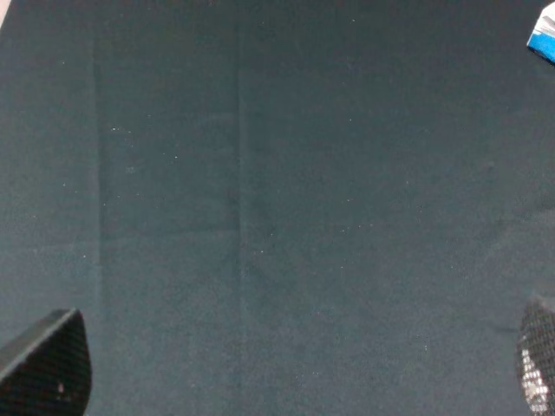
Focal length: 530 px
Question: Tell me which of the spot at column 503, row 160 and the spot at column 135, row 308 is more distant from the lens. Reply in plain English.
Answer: Depth comparison of the spot at column 503, row 160 and the spot at column 135, row 308: the farther is the spot at column 503, row 160.

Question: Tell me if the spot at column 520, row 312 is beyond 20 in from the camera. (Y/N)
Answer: N

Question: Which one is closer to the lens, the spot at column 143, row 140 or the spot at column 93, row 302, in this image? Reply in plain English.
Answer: Between the spot at column 143, row 140 and the spot at column 93, row 302, the one closer to the camera is the spot at column 93, row 302.

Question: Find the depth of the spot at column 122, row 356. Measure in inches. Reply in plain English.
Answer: The spot at column 122, row 356 appears at a camera distance of 13.4 in.

